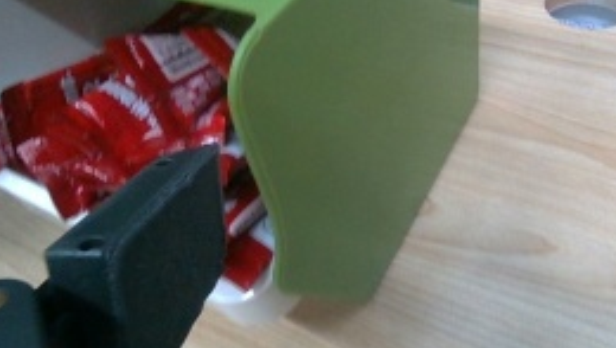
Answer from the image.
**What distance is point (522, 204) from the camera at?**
Approx. 20.6 cm.

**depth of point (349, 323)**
Approx. 19.4 cm.

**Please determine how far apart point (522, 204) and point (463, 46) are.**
Approx. 7.1 cm.

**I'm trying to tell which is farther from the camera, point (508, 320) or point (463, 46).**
Point (463, 46).

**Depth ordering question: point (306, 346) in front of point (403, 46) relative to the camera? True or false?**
False.

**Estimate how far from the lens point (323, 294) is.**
Approx. 15.7 cm.

